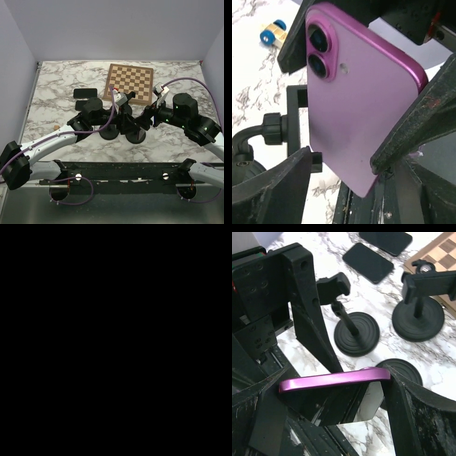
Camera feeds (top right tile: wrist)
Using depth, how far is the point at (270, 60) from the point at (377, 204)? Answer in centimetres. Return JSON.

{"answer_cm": 34.3}

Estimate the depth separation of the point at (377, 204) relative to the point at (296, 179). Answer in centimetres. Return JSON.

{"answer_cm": 29.8}

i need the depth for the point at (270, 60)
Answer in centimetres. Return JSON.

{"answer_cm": 48.0}

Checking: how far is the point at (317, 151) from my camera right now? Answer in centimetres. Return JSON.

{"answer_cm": 17.4}

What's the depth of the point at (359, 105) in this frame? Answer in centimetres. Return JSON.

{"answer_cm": 12.0}

